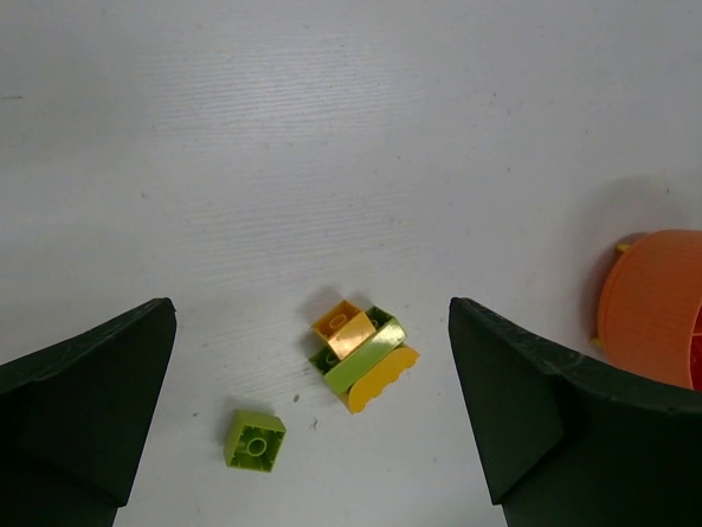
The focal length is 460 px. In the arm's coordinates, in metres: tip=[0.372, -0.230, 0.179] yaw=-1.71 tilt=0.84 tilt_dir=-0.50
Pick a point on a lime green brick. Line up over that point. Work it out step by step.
Lime green brick: at (256, 435)
Going straight down, the gripper lands at: (228, 255)
Offset right in the image ≈ 0.012 m
Offset up in the image ≈ -0.119 m
Image right, in the arm's axes = (cos(yaw), sin(yaw)) = (cos(-1.71), sin(-1.71)) = (-0.139, -0.990)
Image up, in the arm's axes = (-sin(yaw), cos(yaw)) = (0.990, -0.139)
Move = offset right × image right + offset up × image up = 0.012 × (-0.139, -0.990) + (-0.119) × (0.990, -0.139) = (-0.119, 0.005) m
New position = tip + move = (0.372, -0.230) + (-0.119, 0.005) = (0.253, -0.225) m
Length of the move = √((-0.119)² + 0.005²) = 0.119 m
Lined up before moving (within 0.02 m)? 0.119 ≥ 0.02, so no
